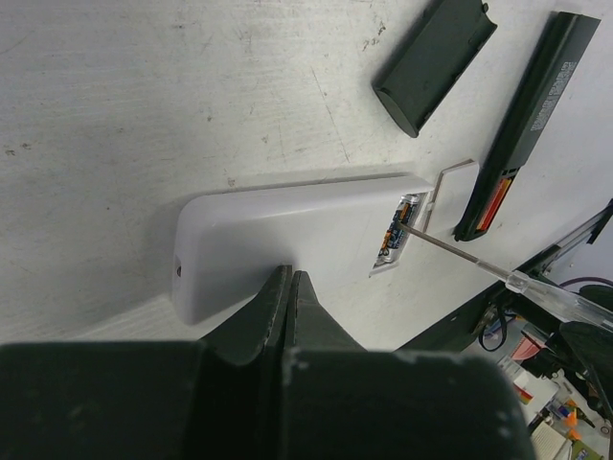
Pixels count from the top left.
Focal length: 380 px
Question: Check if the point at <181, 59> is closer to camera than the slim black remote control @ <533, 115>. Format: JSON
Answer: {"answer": true}

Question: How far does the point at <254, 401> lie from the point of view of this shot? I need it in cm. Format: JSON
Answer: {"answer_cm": 5.2}

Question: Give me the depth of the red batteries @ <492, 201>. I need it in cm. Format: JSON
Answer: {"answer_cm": 26.4}

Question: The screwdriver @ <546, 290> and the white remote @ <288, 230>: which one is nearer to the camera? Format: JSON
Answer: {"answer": "white remote"}

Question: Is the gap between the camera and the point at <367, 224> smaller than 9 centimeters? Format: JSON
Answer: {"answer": false}

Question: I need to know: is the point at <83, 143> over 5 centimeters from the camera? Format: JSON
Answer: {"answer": true}

